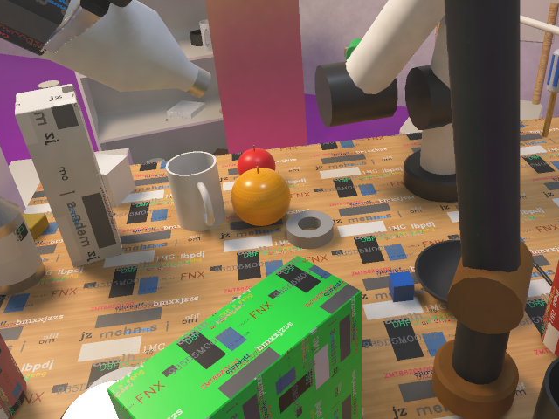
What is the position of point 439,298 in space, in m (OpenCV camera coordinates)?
(0.176, 0.098, 0.583)

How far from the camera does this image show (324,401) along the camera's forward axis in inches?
15.37

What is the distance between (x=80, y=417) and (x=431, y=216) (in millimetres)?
526

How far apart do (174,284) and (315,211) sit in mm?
217

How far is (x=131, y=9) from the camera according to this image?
0.508 metres

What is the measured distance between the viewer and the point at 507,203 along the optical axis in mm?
377

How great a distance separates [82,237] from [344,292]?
1.493ft

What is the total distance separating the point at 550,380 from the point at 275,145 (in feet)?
5.777

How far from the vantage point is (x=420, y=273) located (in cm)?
62.9

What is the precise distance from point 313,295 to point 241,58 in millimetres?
1681

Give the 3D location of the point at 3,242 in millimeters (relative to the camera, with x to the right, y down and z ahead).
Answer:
(-326, 39, 659)

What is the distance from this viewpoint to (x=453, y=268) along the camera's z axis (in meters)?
0.655

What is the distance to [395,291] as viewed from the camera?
0.613m

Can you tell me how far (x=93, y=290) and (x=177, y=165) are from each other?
206 mm

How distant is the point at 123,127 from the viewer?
8.030 ft

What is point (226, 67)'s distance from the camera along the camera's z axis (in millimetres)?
1946

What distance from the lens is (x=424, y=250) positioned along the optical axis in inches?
25.61

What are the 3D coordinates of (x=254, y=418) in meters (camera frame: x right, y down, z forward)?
(-0.015, 0.128, 0.331)
